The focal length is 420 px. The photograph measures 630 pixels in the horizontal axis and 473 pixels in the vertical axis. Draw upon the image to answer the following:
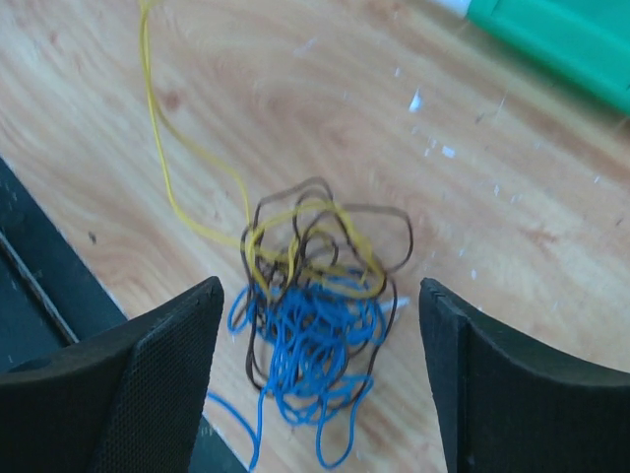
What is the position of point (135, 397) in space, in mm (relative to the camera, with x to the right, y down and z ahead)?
(-36, 32, 86)

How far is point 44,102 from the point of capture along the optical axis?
0.329 m

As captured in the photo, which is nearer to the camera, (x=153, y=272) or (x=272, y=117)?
(x=153, y=272)

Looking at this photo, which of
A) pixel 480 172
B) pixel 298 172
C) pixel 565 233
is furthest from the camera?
pixel 298 172

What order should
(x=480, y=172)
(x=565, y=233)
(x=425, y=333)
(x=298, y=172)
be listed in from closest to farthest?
(x=425, y=333) → (x=565, y=233) → (x=480, y=172) → (x=298, y=172)

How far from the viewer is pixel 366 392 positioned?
22.5 centimetres

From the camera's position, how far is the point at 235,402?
0.235 m

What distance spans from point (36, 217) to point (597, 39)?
369 mm

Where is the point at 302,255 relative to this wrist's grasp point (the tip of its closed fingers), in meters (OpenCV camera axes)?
(-0.009, -0.007, 0.101)

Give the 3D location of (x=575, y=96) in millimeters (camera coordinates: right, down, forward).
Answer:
(168, -90, 261)

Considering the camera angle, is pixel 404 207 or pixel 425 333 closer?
pixel 425 333

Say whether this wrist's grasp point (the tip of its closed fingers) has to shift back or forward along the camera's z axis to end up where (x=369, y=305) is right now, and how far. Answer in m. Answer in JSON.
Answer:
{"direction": "forward", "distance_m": 0.086}

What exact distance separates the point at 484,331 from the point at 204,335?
0.081m

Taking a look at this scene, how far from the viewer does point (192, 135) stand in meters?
0.298

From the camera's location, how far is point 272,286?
0.243 m

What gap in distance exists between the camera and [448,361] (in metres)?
0.109

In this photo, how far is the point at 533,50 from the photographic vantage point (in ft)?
0.802

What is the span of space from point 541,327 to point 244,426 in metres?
0.169

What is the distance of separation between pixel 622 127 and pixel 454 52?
118 mm

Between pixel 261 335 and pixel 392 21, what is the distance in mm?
238

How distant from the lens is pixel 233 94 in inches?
11.96

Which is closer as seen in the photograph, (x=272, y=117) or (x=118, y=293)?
(x=118, y=293)

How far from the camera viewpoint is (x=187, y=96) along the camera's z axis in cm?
31.0

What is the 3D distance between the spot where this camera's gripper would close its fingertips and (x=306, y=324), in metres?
0.079

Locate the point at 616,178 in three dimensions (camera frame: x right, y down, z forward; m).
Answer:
(0.180, -0.034, 0.240)

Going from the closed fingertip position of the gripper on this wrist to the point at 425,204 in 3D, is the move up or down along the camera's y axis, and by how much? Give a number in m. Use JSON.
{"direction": "up", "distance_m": 0.038}

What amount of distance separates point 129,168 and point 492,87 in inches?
9.92
